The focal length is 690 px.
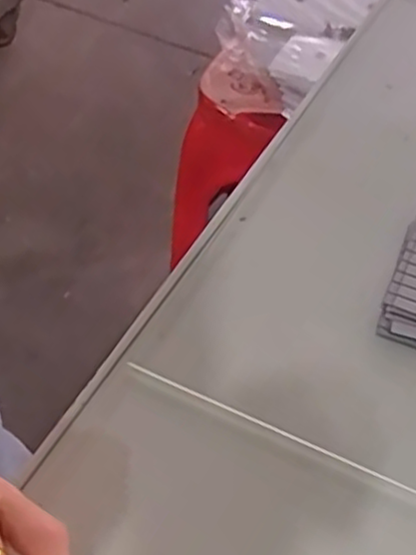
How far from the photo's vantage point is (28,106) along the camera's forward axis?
1.698 meters

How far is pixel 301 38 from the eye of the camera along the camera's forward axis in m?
0.910

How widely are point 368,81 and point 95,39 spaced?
5.068 ft

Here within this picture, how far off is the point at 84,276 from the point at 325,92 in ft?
3.214

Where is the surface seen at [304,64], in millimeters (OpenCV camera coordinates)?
(121, -261, 891)

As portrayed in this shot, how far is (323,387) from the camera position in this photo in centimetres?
30.1

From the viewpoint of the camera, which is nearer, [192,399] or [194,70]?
[192,399]

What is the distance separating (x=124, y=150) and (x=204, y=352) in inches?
51.33

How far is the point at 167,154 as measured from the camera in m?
1.532

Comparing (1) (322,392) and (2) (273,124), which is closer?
(1) (322,392)

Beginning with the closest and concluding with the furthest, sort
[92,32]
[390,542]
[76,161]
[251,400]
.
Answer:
[390,542], [251,400], [76,161], [92,32]

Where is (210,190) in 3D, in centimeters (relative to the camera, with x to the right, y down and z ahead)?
(0.6, -12.1, 100.6)

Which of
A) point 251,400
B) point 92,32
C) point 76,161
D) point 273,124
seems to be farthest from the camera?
point 92,32

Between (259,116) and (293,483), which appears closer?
(293,483)

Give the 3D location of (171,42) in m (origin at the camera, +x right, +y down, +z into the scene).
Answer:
(-0.086, -0.571, 1.805)

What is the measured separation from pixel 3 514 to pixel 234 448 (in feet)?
0.332

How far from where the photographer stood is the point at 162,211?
1.430 metres

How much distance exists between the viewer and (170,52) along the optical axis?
1.788m

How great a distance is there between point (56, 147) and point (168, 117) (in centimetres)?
25.6

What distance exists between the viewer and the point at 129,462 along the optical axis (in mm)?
284

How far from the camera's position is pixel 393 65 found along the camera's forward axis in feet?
1.433

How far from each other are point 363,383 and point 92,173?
1305mm

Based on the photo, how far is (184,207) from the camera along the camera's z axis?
1.044m
